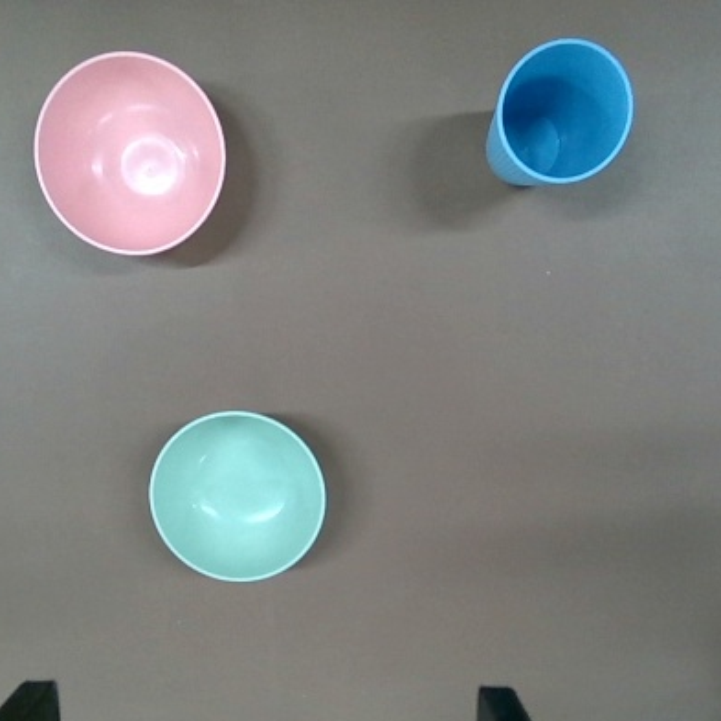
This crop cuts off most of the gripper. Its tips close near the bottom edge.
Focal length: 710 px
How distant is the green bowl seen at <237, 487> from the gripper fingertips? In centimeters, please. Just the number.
43.7
